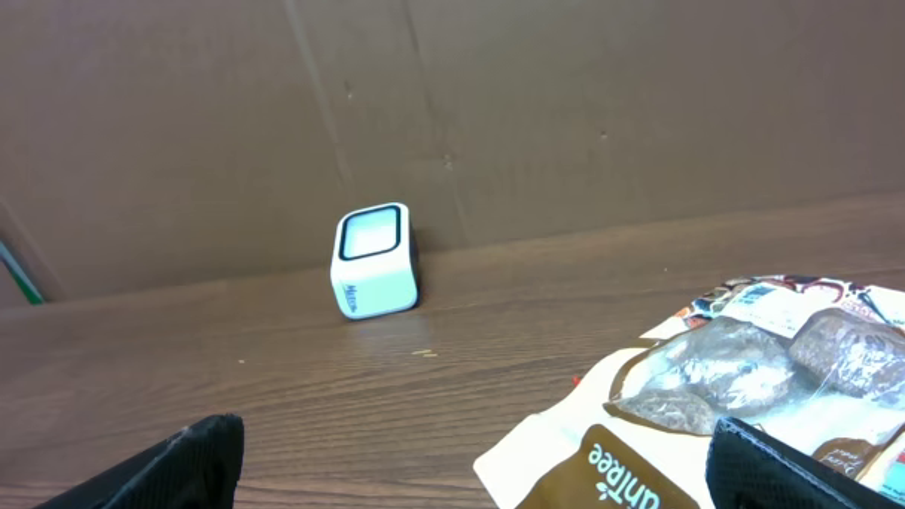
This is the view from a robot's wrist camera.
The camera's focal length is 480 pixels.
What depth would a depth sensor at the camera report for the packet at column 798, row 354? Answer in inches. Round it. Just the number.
9

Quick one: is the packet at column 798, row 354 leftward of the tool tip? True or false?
false

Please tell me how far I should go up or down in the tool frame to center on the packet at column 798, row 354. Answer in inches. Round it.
down by 3

